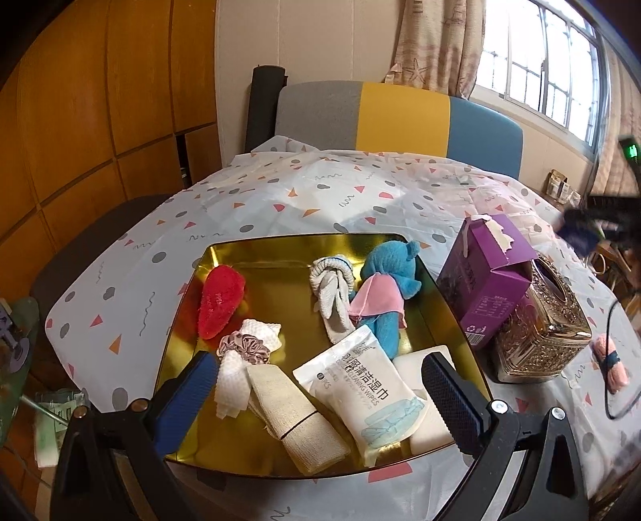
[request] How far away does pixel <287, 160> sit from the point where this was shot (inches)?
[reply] Approx. 30.8 in
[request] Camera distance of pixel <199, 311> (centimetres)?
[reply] Approx. 27.1 cm
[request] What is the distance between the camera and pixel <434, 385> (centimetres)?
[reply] Approx. 9.1 cm
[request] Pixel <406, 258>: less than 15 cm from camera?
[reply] No
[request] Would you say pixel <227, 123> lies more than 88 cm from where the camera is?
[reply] Yes
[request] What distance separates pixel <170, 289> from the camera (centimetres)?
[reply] Approx. 32.6 cm
